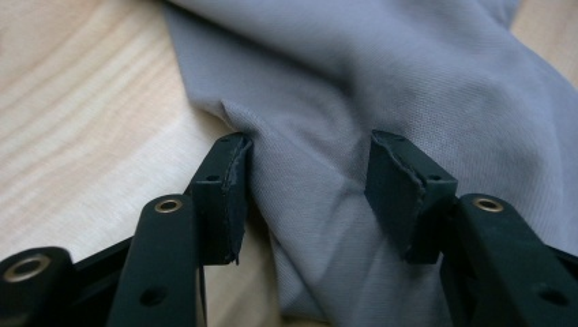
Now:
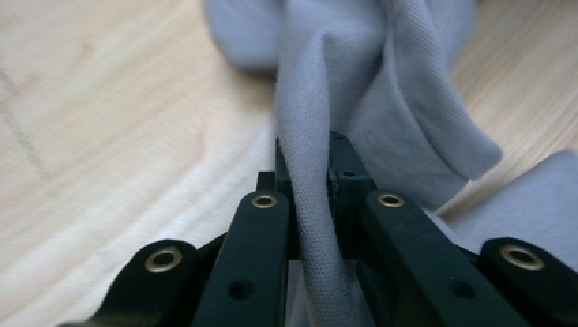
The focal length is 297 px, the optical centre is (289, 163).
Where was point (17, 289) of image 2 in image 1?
out of view
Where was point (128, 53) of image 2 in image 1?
out of view
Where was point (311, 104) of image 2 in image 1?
moved
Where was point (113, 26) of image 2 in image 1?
out of view
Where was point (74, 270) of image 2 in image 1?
out of view
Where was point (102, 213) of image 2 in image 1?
out of view
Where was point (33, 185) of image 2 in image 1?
out of view
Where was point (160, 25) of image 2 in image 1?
out of view
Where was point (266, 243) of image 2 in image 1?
on the gripper
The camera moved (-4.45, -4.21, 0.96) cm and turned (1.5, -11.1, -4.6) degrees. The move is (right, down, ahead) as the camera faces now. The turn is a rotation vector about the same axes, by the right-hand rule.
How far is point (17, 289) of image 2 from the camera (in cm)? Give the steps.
Same point in image 1: out of view, so can't triangulate
Estimated depth ≈ 11.3 cm
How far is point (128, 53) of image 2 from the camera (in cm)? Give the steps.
Same point in image 1: out of view, so can't triangulate
Estimated depth ≈ 16.4 cm
